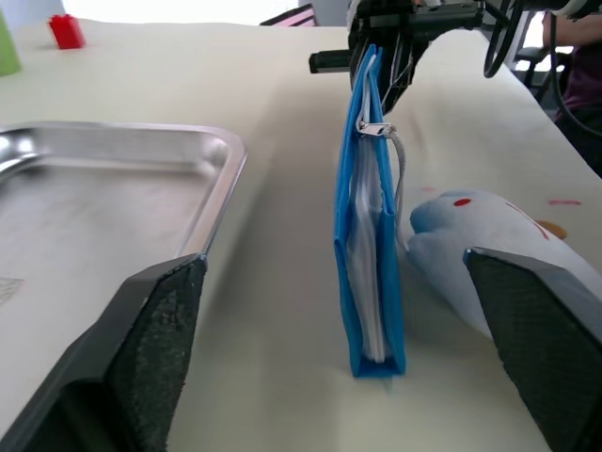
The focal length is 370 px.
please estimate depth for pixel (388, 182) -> approximately 0.132m
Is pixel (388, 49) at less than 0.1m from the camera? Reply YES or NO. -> NO
